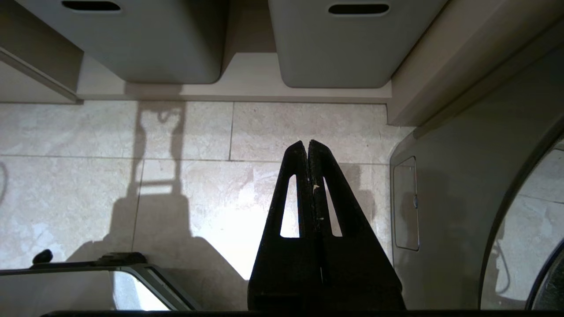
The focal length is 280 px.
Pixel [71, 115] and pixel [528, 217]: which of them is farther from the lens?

Pixel [71, 115].

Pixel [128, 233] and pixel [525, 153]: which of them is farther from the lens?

Pixel [128, 233].

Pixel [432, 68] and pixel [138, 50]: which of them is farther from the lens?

Pixel [138, 50].

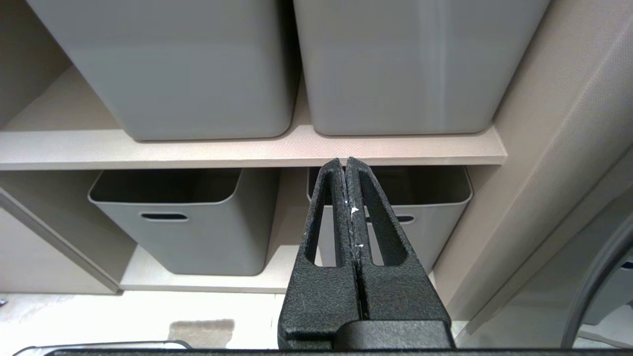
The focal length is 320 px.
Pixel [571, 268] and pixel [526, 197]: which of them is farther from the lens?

Pixel [526, 197].

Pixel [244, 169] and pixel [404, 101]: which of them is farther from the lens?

Pixel [244, 169].

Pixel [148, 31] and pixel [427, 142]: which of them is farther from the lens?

Pixel [427, 142].

